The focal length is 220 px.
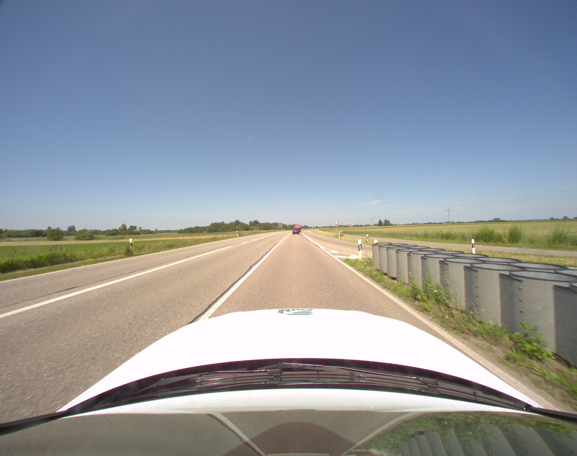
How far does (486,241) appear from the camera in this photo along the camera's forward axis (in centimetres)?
1776

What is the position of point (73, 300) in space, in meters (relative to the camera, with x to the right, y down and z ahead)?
(-4.85, 1.61, 4.77)

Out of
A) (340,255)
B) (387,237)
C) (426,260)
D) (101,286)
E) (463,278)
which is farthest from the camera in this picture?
(387,237)

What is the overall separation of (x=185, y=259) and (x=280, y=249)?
6009mm

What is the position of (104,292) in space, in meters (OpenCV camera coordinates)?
(-4.64, 1.61, 5.32)

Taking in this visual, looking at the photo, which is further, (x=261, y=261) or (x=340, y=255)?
(x=340, y=255)

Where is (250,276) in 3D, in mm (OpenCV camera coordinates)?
(-1345, 1567, 6917)

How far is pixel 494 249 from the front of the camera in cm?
1438

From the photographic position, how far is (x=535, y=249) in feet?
45.2

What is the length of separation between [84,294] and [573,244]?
24.1 meters

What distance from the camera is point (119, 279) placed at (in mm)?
6875

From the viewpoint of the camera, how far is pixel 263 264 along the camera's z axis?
29.8ft

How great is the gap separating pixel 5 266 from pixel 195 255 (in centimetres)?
857

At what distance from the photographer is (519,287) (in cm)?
264

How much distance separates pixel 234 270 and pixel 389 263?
17.1 ft

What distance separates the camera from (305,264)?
356 inches

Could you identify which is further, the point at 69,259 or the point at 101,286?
the point at 69,259

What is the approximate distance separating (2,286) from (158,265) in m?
4.11

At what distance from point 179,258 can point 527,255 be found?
18.7 metres

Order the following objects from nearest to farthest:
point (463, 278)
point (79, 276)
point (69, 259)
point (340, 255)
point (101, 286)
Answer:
1. point (463, 278)
2. point (101, 286)
3. point (79, 276)
4. point (340, 255)
5. point (69, 259)

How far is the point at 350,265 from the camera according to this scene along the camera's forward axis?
870cm

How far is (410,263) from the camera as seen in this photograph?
16.8 feet

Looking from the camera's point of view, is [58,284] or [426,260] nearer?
[426,260]
